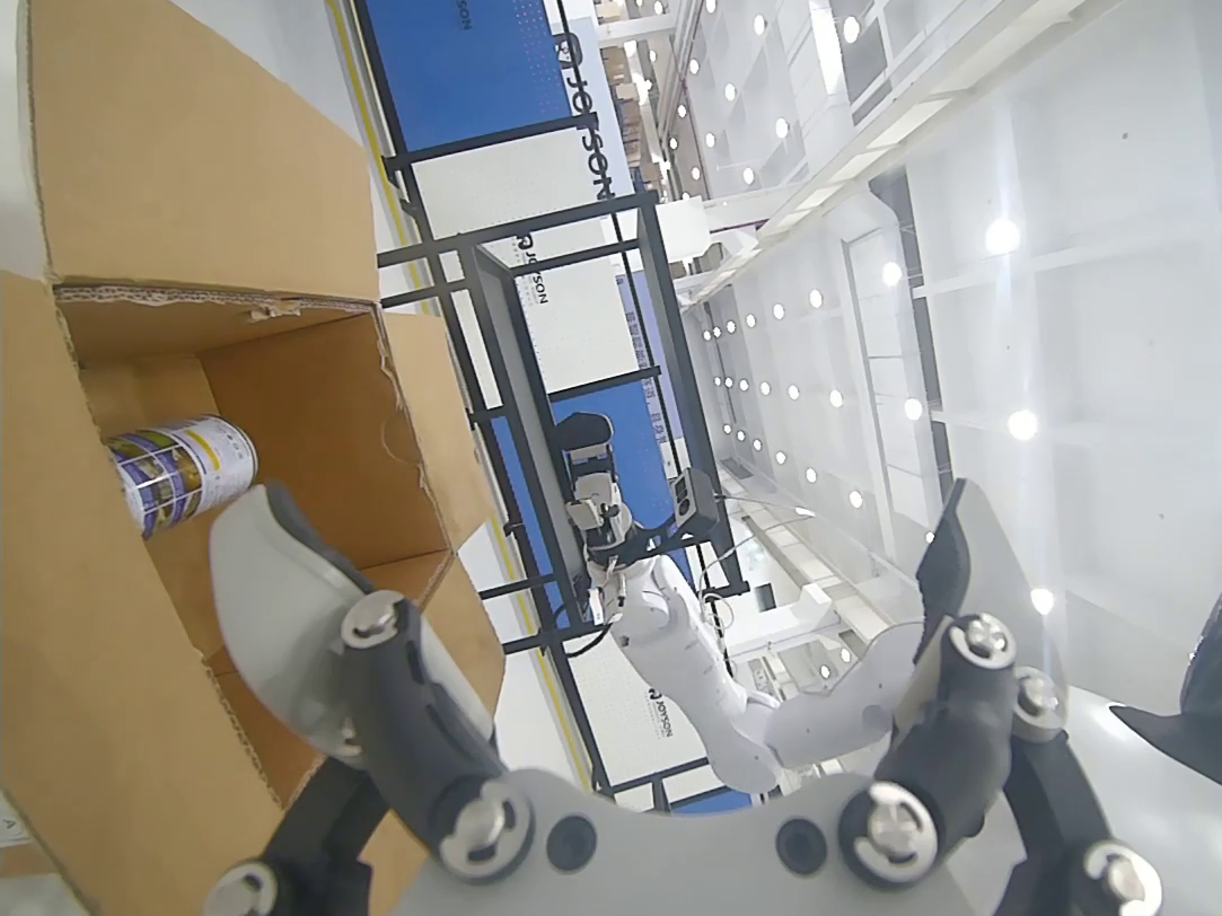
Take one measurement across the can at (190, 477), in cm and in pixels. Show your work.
Actual size ≈ 5.8 cm
Edge pixels: (167, 424), (206, 511)
Size in the image = √((206 - 167)² + (511 - 424)²) = 95 px
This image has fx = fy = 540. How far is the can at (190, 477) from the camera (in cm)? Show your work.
Distance = focal length × actual size / size in the image = 540 × 5.8 / 95 = 33.0 cm
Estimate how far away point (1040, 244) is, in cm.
439.5
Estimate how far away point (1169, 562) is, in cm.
383.0
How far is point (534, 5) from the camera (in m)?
2.639
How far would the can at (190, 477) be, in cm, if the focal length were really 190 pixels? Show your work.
Distance = focal length × actual size / size in the image = 190 × 5.8 / 95 = 11.6 cm
